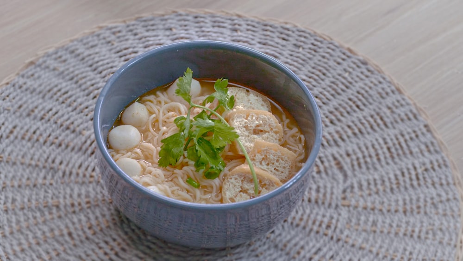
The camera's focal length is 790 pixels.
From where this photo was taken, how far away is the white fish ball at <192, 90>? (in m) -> approx. 0.587 m
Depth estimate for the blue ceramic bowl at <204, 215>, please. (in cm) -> approx. 48.5 cm
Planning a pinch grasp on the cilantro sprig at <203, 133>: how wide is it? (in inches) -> approx. 2.0 in
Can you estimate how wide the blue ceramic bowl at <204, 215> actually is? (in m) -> approx. 0.149 m
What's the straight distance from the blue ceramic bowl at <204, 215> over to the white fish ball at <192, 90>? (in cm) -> approx. 13.2 cm
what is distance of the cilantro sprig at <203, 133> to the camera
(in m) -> approx. 0.531 m
